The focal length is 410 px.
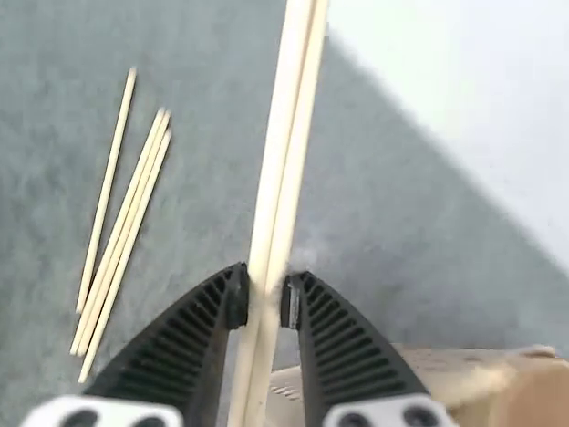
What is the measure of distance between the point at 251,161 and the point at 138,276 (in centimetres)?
13.6

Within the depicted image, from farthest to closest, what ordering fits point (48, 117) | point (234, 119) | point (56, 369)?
1. point (234, 119)
2. point (48, 117)
3. point (56, 369)

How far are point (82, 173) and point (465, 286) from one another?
357 millimetres

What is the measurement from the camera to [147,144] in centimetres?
34.4

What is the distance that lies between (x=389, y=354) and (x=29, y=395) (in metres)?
0.278

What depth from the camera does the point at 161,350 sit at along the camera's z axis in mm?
91

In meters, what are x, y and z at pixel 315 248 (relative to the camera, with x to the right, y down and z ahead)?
(0.027, 0.031, 0.364)

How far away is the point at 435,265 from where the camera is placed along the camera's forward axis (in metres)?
0.397

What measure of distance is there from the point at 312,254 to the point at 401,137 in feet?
0.545

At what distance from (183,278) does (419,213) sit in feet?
0.773

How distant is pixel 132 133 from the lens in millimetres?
344

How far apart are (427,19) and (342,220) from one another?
7.23 inches

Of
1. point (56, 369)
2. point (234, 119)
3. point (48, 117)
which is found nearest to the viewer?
point (56, 369)

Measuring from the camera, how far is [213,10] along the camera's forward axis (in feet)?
1.323

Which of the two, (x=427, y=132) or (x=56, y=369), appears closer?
(x=56, y=369)

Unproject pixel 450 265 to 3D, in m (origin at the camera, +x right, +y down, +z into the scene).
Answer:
(0.164, 0.052, 0.402)

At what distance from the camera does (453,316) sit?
0.386 m

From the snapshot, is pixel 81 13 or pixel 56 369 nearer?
pixel 56 369

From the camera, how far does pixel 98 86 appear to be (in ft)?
1.139

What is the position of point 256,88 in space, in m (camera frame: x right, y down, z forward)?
(-0.026, -0.119, 0.393)

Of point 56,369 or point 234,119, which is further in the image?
point 234,119

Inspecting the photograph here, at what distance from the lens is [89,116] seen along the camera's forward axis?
0.338 m

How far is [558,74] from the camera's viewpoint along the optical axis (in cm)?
30.1
